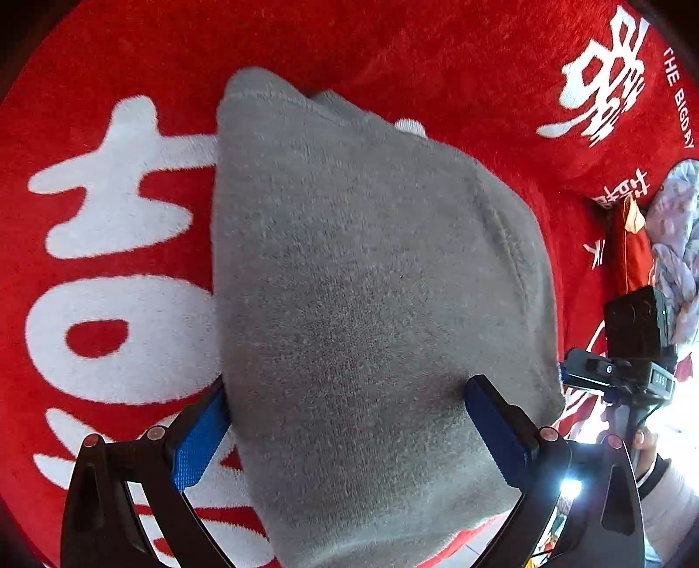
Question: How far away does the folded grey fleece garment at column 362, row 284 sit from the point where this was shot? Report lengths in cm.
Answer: About 10.1 centimetres

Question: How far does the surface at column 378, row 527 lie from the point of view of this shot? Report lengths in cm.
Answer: About 8.5 centimetres

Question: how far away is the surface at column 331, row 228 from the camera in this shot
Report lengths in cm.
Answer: About 10.0 centimetres

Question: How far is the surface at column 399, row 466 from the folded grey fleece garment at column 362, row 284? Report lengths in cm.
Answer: About 7.5 centimetres

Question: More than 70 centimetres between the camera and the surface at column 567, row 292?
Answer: No

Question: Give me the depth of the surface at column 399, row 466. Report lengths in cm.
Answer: About 9.3 centimetres

